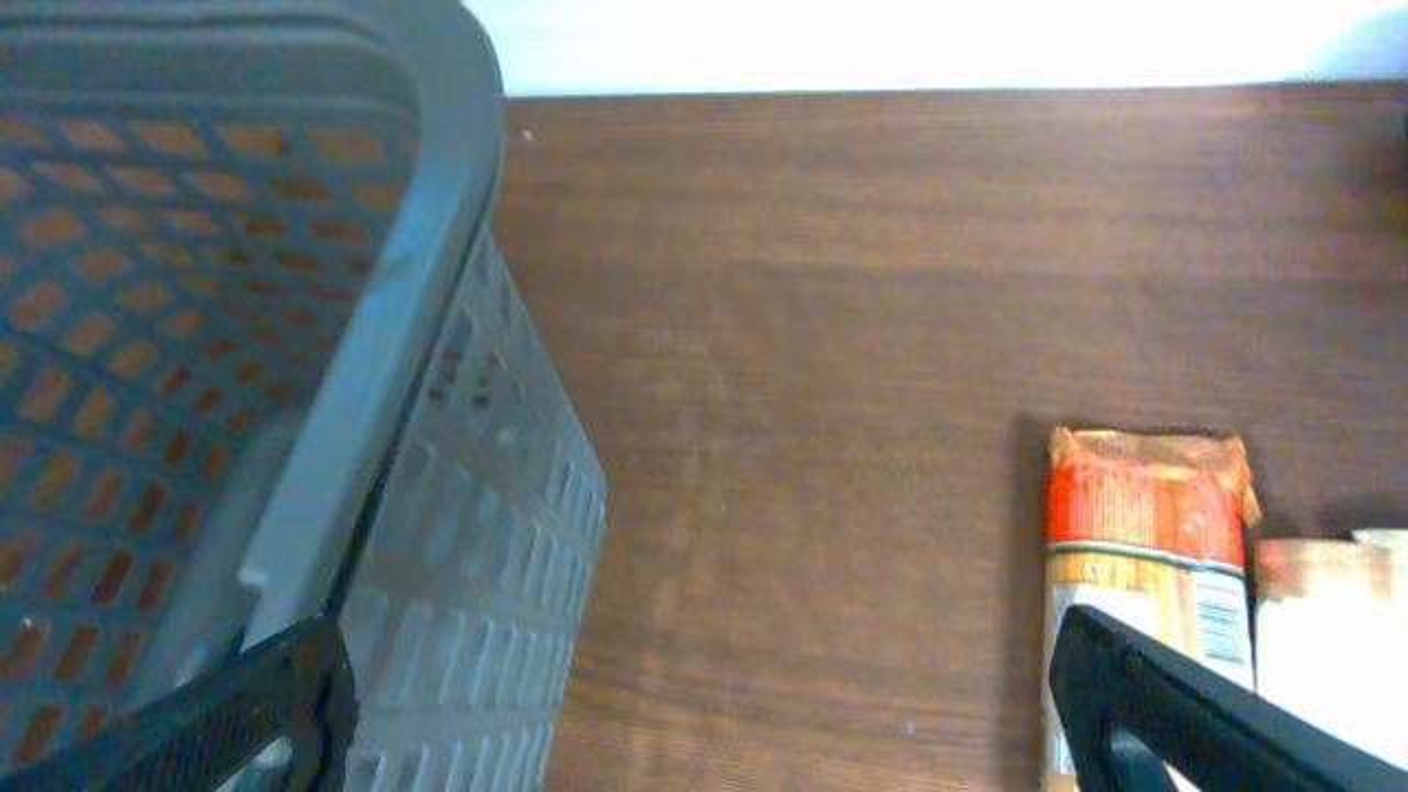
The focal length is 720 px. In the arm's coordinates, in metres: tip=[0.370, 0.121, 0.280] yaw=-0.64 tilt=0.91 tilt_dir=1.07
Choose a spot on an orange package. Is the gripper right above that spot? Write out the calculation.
Orange package: at (1145, 559)
Spot straight below the gripper: (803, 712)
Offset right in the image ~ 0.161 m
Offset up in the image ~ 0.064 m
Image right, in the arm's axes = (cos(yaw), sin(yaw)) = (cos(-0.64), sin(-0.64)) = (0.802, -0.597)
Image up, in the arm's axes = (-sin(yaw), cos(yaw)) = (0.597, 0.802)
Move = offset right * image right + offset up * image up = 0.161 * (0.802, -0.597) + 0.064 * (0.597, 0.802) = (0.167, -0.045) m
Target = tip + move = (0.370, 0.121) + (0.167, -0.045) = (0.537, 0.076) m
Length of the move = sqrt(0.167**2 + (-0.045)**2) = 0.173 m
Lined up (within 0.02 m)? 0.173 >= 0.02, so no
